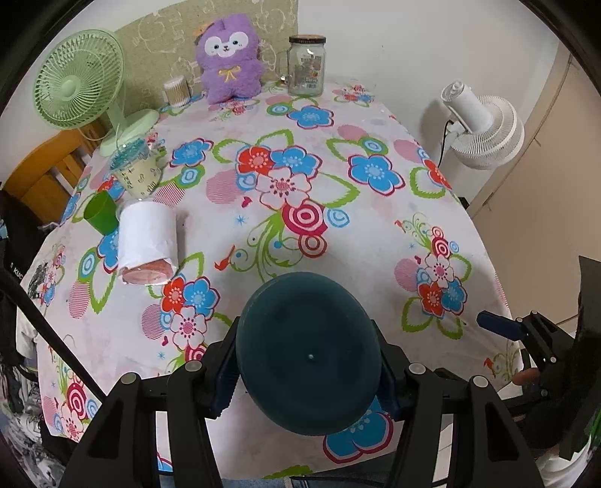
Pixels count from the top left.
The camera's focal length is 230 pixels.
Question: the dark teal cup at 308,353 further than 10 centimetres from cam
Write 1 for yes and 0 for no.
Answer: 0

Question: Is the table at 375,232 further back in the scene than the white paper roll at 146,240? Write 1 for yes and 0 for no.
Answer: 1

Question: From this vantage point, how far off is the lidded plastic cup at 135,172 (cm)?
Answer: The depth is 23.1 centimetres.

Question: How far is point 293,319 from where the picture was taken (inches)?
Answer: 3.1 inches, roughly.

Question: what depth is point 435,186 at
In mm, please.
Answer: 287 millimetres or so.

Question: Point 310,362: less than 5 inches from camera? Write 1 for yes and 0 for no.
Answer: 1

